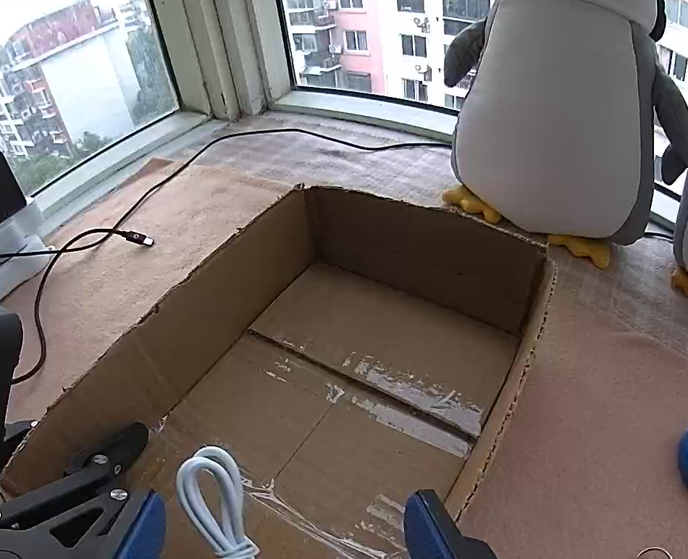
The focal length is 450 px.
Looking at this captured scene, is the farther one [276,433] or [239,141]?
[239,141]

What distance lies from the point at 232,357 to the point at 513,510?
0.181 m

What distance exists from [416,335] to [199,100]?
19.01 inches

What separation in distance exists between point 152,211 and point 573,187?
37.6 centimetres

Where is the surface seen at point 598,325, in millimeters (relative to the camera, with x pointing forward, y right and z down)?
(273, 176, 22)

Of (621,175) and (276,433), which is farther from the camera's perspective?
(621,175)

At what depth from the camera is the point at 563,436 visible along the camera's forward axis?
21.4 centimetres

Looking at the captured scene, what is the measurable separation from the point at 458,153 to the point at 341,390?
0.794 ft

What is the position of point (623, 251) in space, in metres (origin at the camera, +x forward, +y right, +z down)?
(0.341, 0.246, -0.038)

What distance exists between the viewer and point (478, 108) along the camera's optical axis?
13.25 inches

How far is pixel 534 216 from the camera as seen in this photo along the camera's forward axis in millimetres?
339

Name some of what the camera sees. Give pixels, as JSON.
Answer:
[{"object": "coiled white cable", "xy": [234, 540]}]

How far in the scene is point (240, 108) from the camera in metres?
0.594

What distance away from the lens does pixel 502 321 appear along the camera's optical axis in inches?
10.33

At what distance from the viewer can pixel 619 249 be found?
1.129 ft

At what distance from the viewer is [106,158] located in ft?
1.624

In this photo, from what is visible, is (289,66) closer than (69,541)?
No

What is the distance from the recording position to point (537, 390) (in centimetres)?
23.7
